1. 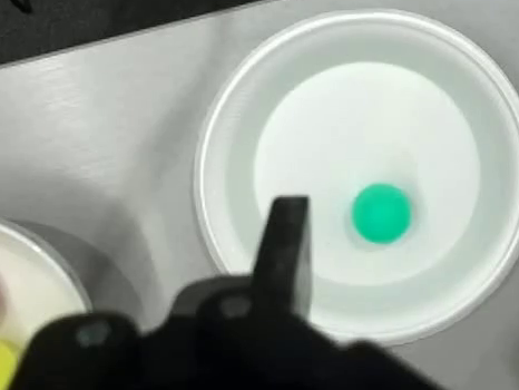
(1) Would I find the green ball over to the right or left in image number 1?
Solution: Right.
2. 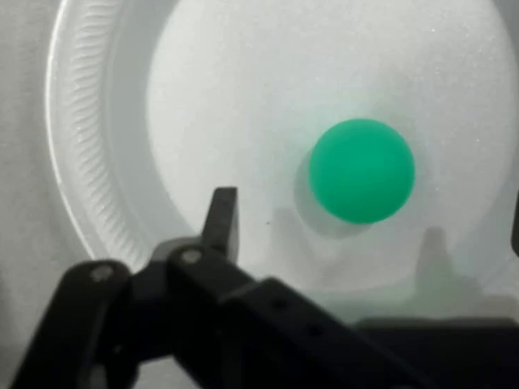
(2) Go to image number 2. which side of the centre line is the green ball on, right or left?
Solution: Right.
